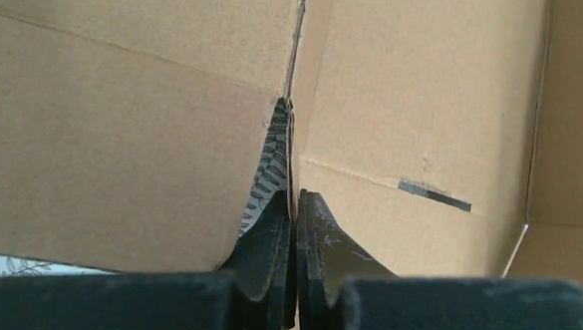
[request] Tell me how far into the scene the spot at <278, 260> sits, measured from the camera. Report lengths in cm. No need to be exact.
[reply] 9
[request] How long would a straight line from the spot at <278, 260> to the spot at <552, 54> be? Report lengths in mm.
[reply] 274
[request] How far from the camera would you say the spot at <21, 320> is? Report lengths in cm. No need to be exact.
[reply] 3
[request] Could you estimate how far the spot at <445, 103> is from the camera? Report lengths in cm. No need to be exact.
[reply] 24
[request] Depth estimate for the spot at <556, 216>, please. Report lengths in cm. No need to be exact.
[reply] 25
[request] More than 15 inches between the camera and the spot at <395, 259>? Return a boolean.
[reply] False
